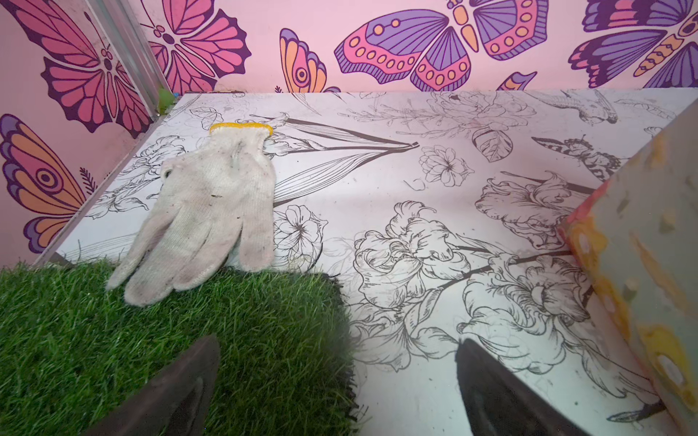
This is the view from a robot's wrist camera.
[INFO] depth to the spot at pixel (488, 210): 0.23 m
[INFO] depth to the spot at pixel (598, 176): 0.25 m
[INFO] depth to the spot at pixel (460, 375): 0.09 m
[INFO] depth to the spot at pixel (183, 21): 0.35 m
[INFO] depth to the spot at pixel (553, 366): 0.15 m
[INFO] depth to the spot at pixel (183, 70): 0.40 m
